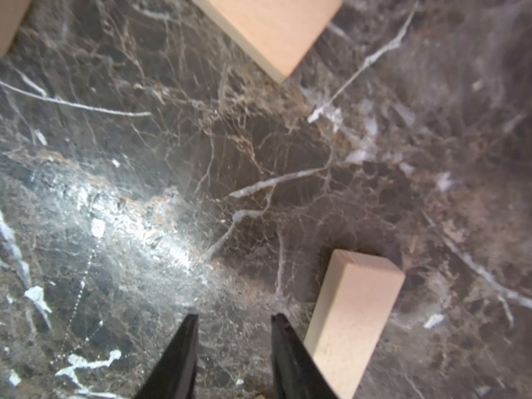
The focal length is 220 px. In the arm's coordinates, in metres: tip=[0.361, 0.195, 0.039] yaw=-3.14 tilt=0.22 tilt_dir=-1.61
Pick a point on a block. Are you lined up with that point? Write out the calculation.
Block: at (363, 280)
Spot straight below the gripper: (235, 286)
Offset right in the picture ≈ 0.059 m
Offset up in the picture ≈ 0.014 m
Picture right, in the arm's axes = (cos(yaw), sin(yaw)) = (cos(-3.14), sin(-3.14)) = (-1.000, -0.002)
Picture up, in the arm's axes = (-sin(yaw), cos(yaw)) = (0.002, -1.000)
Move = offset right × picture right + offset up × picture up = 0.059 × (-1.000, -0.002) + 0.014 × (0.002, -1.000) = (-0.059, -0.014) m
New position = tip + move = (0.361, 0.195) + (-0.059, -0.014) = (0.302, 0.181) m
Length of the move = √((-0.059)² + (-0.014)²) = 0.061 m
Lined up (within 0.02 m)? 0.061 ≥ 0.02, so no
